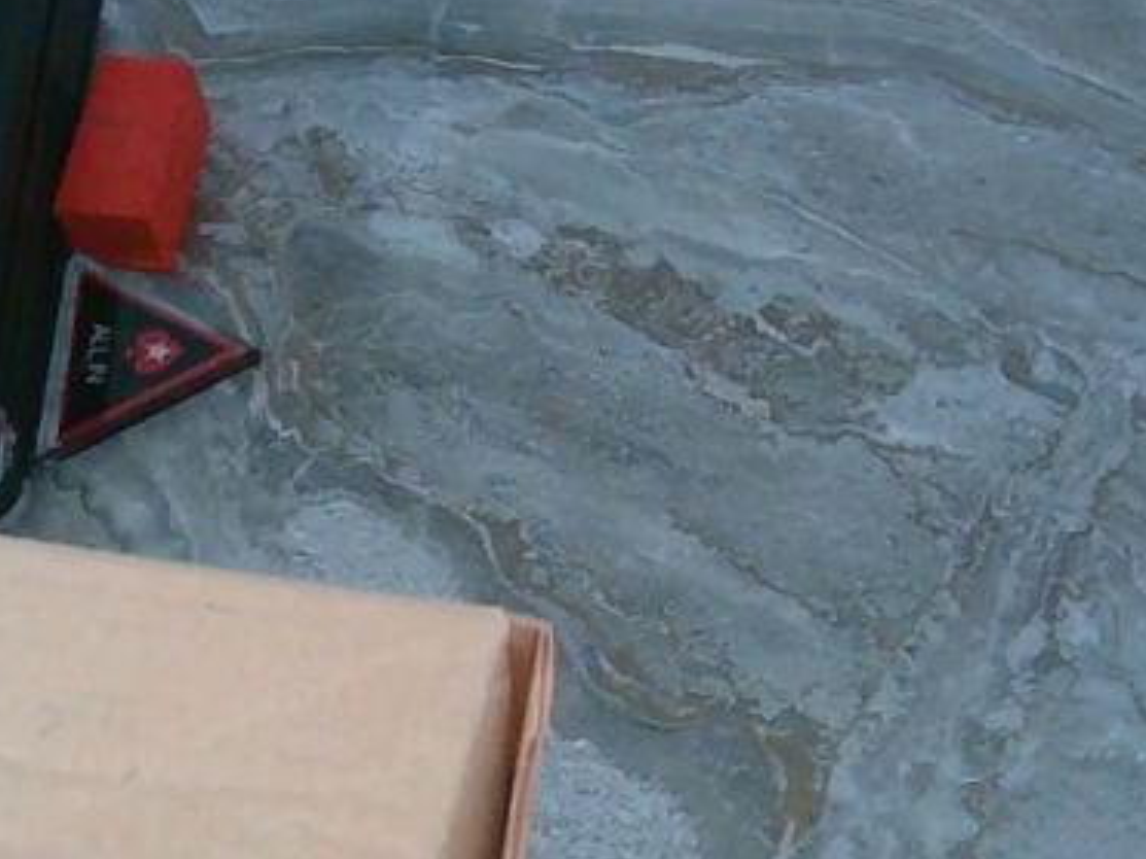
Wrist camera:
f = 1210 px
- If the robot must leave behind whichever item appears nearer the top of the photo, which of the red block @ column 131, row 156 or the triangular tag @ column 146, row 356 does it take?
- The triangular tag.
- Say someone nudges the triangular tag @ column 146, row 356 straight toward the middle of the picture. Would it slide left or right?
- Right.
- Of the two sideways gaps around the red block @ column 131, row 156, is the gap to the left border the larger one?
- No.
